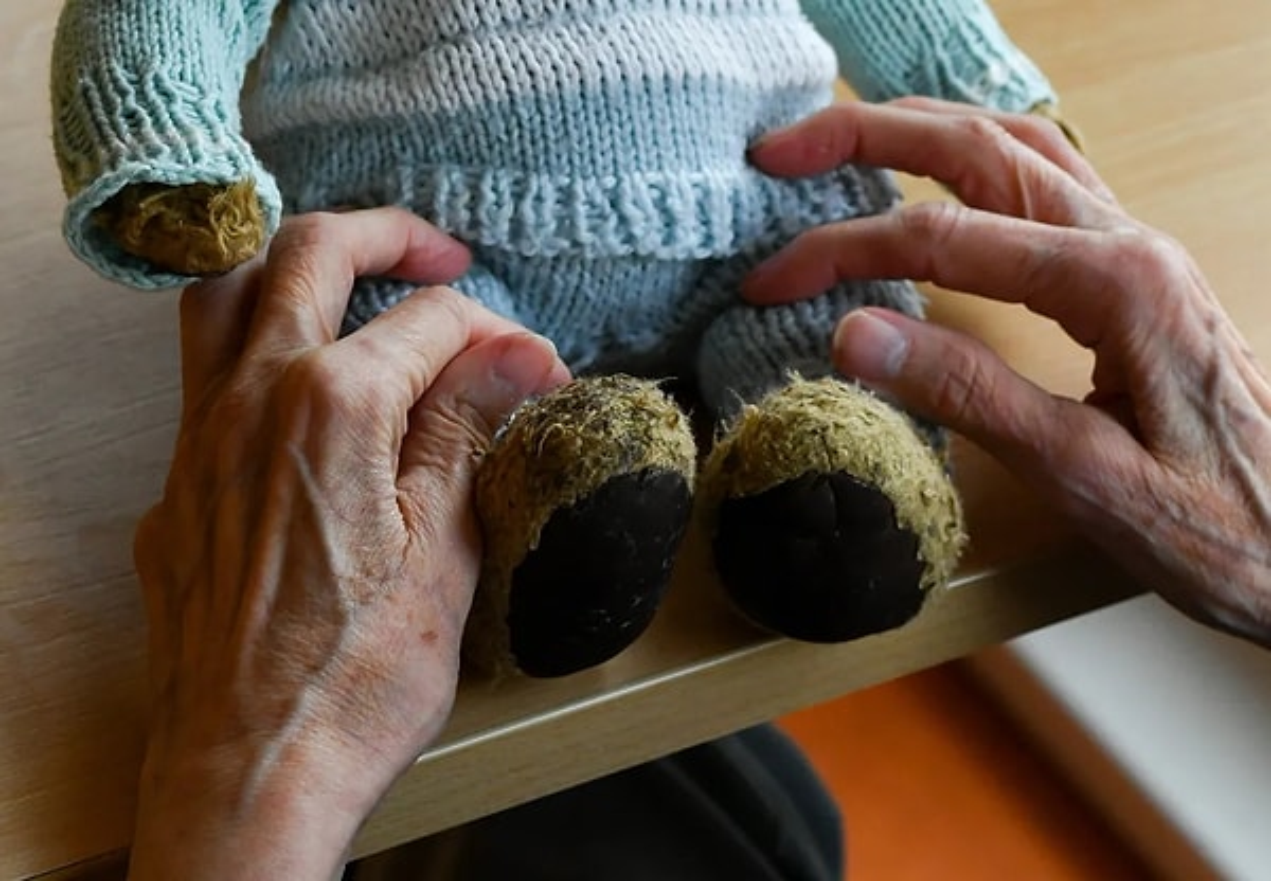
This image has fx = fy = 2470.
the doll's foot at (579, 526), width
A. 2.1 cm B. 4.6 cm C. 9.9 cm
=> B.
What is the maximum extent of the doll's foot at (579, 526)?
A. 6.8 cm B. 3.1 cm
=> A.
